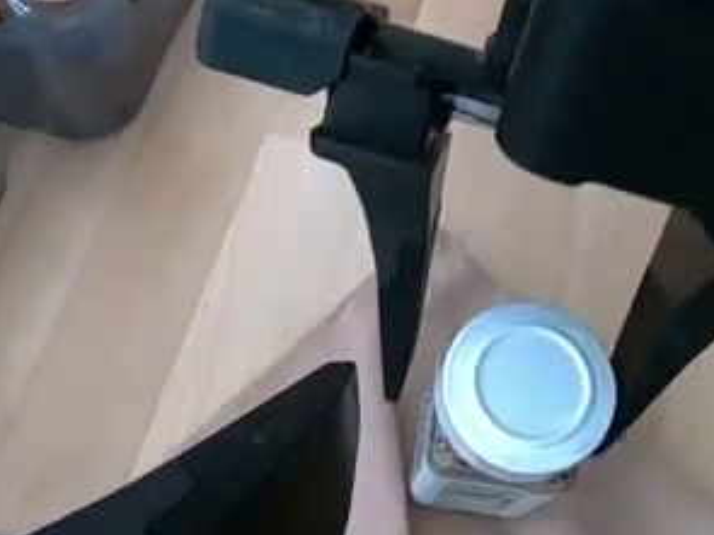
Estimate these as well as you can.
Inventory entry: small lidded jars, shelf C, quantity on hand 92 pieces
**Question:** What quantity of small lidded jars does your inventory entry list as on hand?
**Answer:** The entry lists 92 pieces on hand.

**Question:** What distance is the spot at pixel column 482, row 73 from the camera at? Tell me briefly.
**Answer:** 0.177 m from the camera.

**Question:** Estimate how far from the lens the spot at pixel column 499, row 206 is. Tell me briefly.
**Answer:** About 0.336 m.

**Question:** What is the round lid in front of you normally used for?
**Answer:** Closing a container

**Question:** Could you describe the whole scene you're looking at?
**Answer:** Black gripper parts reach in from the edges over a light wooden surface. A small jar with a pale round lid and a printed label stands at the lower right, near the fingers. Part of a dark grey, see-through object shows in the top left corner.

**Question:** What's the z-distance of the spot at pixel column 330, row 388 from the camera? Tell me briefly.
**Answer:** Depth: 0.097 m.

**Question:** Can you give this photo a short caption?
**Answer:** A small lidded jar sits beside black gripper fingers above a pale wooden surface.

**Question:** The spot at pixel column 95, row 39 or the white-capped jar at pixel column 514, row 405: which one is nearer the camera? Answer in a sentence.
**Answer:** The white-capped jar at pixel column 514, row 405 is in front.

